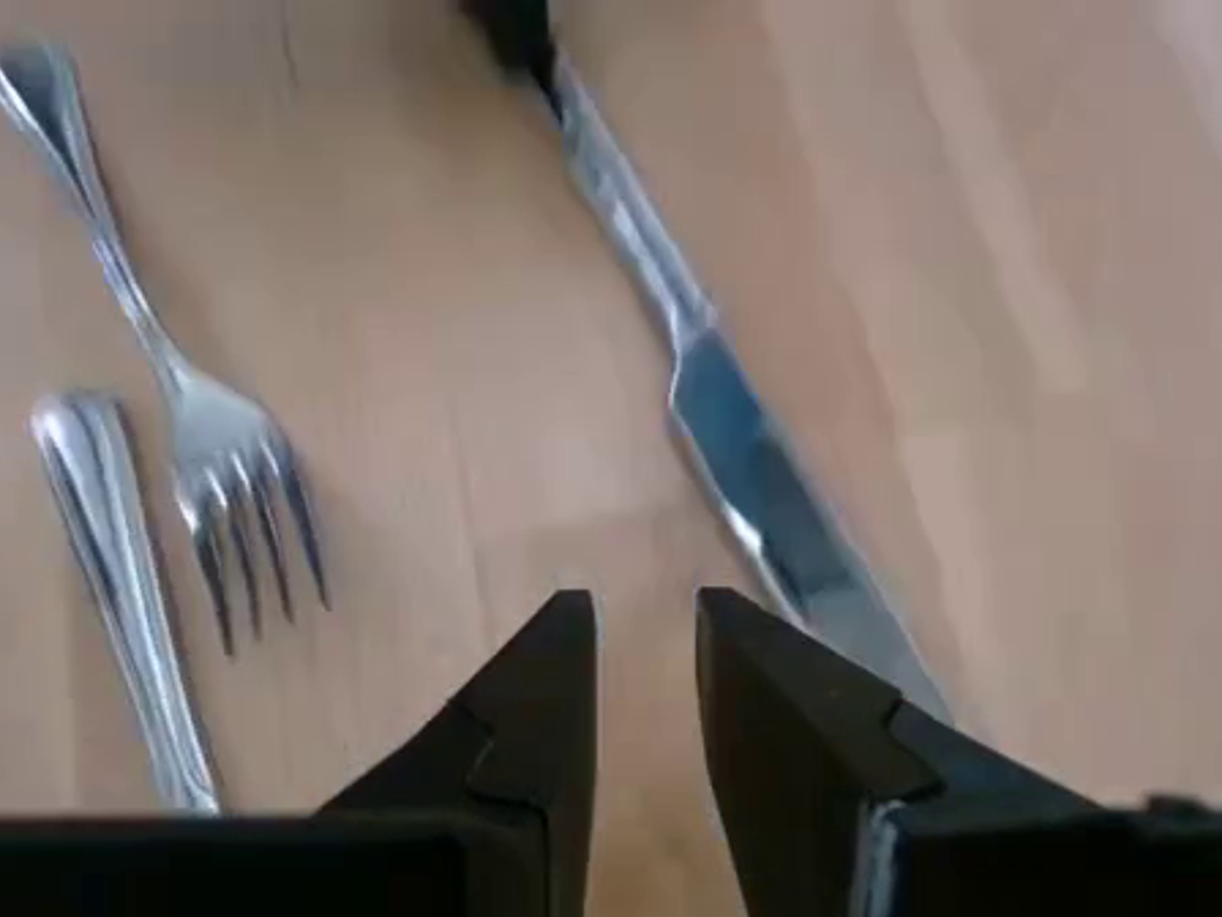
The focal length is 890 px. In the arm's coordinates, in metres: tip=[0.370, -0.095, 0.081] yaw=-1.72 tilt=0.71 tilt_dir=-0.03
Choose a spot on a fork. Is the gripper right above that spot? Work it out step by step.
Fork: pixel (230, 446)
Going straight down, the gripper lands at: (647, 702)
Offset right in the image ≈ -0.095 m
Offset up in the image ≈ 0.058 m
Image right, in the arm's axes = (cos(yaw), sin(yaw)) = (cos(-1.72), sin(-1.72)) = (-0.149, -0.989)
Image up, in the arm's axes = (-sin(yaw), cos(yaw)) = (0.989, -0.149)
Move = offset right * image right + offset up * image up = -0.095 * (-0.149, -0.989) + 0.058 * (0.989, -0.149) = (0.072, 0.085) m
New position = tip + move = (0.370, -0.095) + (0.072, 0.085) = (0.442, -0.010) m
Length of the move = sqrt(0.072^2 + 0.085^2) = 0.111 m
Lined up (within 0.02 m)? 0.111 >= 0.02, so no
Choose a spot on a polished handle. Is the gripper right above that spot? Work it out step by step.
Polished handle: pixel (80, 421)
Going straight down, the gripper lands at: (647, 702)
Offset right in the image ≈ -0.132 m
Offset up in the image ≈ 0.065 m
Image right, in the arm's axes = (cos(yaw), sin(yaw)) = (cos(-1.72), sin(-1.72)) = (-0.149, -0.989)
Image up, in the arm's axes = (-sin(yaw), cos(yaw)) = (0.989, -0.149)
Move = offset right * image right + offset up * image up = -0.132 * (-0.149, -0.989) + 0.065 * (0.989, -0.149) = (0.084, 0.121) m
New position = tip + move = (0.370, -0.095) + (0.084, 0.121) = (0.454, 0.026) m
Length of the move = sqrt(0.084^2 + 0.121^2) = 0.147 m
Lined up (within 0.02 m)? 0.147 >= 0.02, so no
